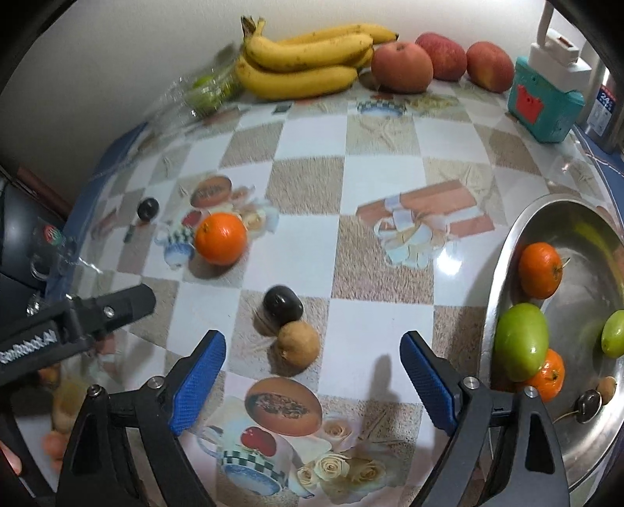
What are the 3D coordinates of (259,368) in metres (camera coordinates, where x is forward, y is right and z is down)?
(0.147, -0.034, 0.067)

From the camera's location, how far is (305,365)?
128 millimetres

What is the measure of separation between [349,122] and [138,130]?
537mm

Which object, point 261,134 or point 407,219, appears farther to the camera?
point 261,134

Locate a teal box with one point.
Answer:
(544, 105)

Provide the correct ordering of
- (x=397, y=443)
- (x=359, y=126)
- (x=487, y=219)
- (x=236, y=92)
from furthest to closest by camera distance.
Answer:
1. (x=236, y=92)
2. (x=359, y=126)
3. (x=487, y=219)
4. (x=397, y=443)

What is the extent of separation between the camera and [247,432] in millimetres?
132

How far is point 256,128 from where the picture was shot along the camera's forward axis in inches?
9.18

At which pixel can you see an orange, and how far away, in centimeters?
[220,244], 15.5 centimeters

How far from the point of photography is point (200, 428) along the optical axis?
13.8cm

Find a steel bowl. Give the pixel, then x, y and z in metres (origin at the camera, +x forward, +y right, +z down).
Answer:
[507, 250], at (0.102, 0.112, -0.010)

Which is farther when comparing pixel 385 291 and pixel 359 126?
pixel 359 126

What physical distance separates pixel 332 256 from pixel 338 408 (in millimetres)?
100

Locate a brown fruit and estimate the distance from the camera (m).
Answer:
[298, 343], 0.125 m

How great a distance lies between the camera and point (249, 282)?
17.1cm

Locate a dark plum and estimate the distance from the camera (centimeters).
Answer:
[282, 303], 13.5 centimeters

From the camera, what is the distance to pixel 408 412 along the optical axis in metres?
0.12

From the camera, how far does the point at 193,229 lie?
0.674ft

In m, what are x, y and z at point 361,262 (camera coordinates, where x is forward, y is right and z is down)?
(0.155, 0.033, -0.004)

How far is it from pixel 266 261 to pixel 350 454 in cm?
14.5

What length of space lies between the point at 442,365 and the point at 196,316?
0.17 m

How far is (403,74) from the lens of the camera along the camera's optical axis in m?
0.18
